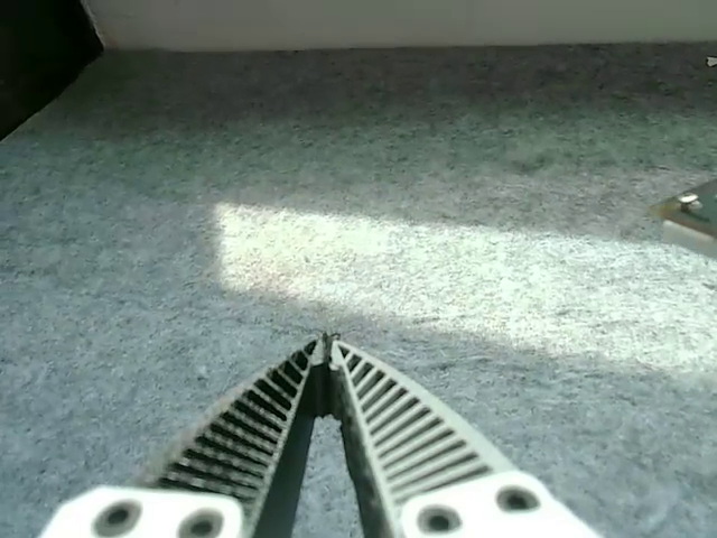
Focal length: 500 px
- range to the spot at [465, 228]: 28 centimeters
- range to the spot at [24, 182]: 39 centimeters
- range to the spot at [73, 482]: 21 centimeters
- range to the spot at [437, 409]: 10 centimeters
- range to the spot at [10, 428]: 24 centimeters
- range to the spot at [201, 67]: 48 centimeters
